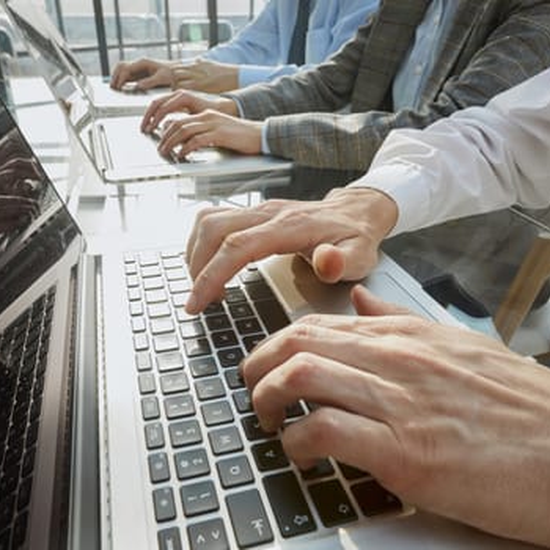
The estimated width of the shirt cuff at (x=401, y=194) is 7.5 centimeters.
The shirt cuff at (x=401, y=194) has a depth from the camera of 59.4 centimeters.
